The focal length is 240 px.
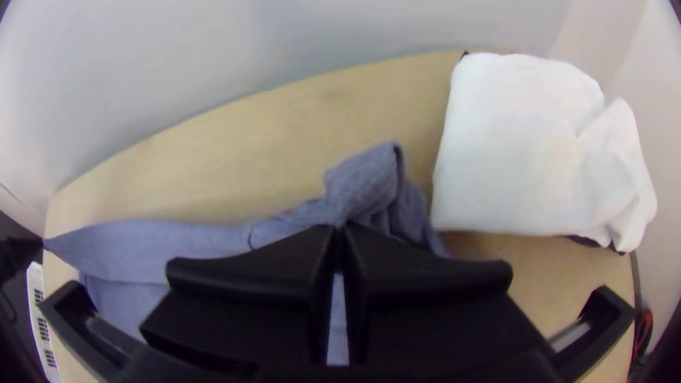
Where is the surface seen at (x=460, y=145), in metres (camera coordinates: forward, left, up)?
(0.151, -0.081, 0.012)

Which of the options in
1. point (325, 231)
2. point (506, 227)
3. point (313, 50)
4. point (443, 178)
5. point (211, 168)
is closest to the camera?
point (325, 231)

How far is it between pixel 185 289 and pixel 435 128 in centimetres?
24.4

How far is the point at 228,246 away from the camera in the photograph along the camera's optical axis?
0.178 meters

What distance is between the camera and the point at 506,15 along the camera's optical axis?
0.314m

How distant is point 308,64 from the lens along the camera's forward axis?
0.335 meters

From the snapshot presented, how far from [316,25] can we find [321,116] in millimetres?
136

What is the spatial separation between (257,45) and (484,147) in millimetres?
291

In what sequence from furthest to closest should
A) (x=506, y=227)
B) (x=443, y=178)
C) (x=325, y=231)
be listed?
(x=443, y=178) → (x=506, y=227) → (x=325, y=231)

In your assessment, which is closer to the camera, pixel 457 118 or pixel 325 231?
pixel 325 231

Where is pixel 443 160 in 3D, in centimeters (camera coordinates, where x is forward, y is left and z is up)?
(15.7, -7.0, 0.1)

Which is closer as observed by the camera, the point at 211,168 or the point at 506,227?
the point at 506,227

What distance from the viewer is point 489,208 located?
11.7cm

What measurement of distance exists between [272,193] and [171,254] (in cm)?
12.6

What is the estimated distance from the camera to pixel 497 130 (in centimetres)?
13.7

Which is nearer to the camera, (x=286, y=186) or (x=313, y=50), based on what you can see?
(x=286, y=186)

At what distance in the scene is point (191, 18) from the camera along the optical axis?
0.218 m

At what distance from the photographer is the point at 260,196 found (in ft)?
0.733

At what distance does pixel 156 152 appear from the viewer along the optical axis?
0.277 m

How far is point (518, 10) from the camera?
0.998ft

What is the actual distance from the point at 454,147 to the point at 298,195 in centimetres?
13.9

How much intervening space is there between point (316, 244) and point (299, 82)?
26.0 centimetres

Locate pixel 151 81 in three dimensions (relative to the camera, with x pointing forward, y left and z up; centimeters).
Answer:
(26.1, 27.6, 11.9)
